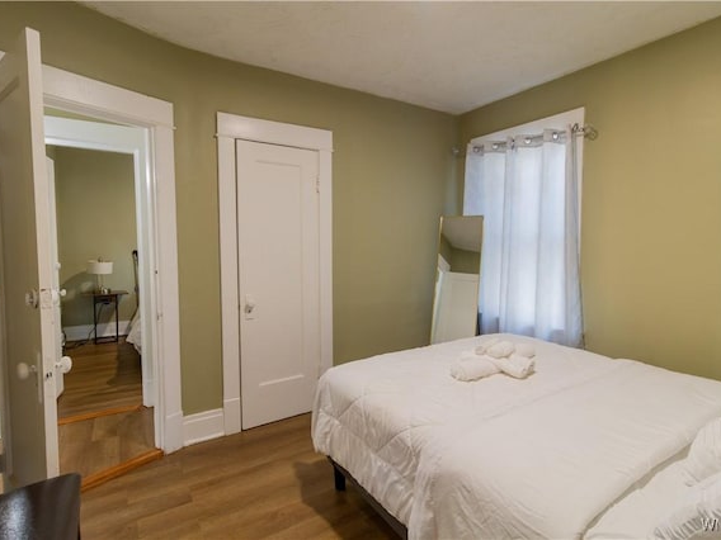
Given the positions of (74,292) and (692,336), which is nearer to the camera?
(692,336)

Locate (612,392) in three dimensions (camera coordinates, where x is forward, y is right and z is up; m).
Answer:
(1.68, 1.10, -0.53)

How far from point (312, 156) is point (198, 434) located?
83.4 inches

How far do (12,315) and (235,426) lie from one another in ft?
5.05

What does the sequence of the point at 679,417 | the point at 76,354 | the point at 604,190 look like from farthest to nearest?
the point at 76,354
the point at 604,190
the point at 679,417

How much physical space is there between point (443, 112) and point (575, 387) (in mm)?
2773

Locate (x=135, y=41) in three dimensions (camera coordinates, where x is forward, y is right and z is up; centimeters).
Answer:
(228, -128, 131)

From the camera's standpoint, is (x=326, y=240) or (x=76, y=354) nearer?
(x=326, y=240)

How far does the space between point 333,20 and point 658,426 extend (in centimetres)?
240

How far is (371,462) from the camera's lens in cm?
161

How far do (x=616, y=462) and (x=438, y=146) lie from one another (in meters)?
3.06

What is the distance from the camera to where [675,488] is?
3.47 ft

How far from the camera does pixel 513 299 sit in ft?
10.3

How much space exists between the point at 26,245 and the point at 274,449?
71.2 inches

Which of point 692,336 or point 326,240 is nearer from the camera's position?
point 692,336

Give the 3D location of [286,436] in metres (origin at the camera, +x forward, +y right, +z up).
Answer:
(2.75, -0.51, -1.16)

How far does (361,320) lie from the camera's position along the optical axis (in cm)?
336

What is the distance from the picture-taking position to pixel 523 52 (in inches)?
98.3

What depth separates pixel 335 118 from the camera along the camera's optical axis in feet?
10.2

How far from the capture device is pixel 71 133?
9.44 ft

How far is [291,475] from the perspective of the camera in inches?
89.9

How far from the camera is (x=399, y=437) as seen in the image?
1.48 meters

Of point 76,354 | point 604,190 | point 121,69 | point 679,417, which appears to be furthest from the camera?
point 76,354
